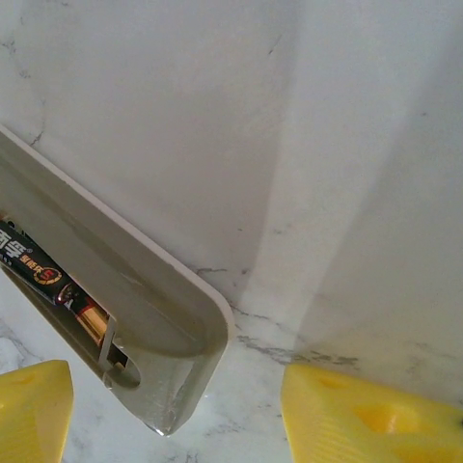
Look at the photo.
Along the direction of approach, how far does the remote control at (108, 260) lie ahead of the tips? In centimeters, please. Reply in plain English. 1.8cm in the pointing direction.
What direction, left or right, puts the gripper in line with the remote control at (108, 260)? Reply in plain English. That's left.
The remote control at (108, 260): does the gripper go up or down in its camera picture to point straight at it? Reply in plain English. Go up to aim at the remote control at (108, 260).
